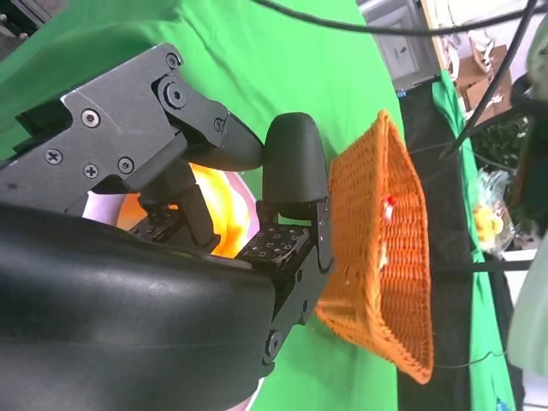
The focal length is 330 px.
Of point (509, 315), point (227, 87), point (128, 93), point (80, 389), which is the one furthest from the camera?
point (509, 315)

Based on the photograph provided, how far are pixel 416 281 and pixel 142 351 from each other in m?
0.43

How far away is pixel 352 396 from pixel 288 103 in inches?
13.52

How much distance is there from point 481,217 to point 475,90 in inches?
54.17

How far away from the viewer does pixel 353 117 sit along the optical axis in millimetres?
560

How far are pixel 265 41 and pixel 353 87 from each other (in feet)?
0.85

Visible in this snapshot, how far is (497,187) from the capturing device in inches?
38.73

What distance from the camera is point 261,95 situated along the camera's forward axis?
33.9 centimetres

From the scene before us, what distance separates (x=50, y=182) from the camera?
0.252 feet

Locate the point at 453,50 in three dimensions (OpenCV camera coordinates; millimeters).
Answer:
(1025, -894, 1918)

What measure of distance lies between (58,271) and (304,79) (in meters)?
0.42

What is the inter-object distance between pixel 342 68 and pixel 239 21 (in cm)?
27.1

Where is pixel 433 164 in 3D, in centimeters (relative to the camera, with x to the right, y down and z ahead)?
(49.6, -12.6, 105.1)

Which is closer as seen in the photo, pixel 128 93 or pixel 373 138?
pixel 128 93

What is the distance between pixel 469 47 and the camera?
6.391ft

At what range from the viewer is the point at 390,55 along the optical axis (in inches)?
79.48

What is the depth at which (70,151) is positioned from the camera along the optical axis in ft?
0.26

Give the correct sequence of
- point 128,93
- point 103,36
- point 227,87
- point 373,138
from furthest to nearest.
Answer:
1. point 373,138
2. point 227,87
3. point 103,36
4. point 128,93

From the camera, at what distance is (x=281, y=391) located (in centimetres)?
27.7

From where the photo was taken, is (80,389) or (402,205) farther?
(402,205)

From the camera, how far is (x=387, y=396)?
457mm

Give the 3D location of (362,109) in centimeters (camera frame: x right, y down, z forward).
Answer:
(15.7, -17.5, 60.9)

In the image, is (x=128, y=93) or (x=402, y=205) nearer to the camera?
(x=128, y=93)
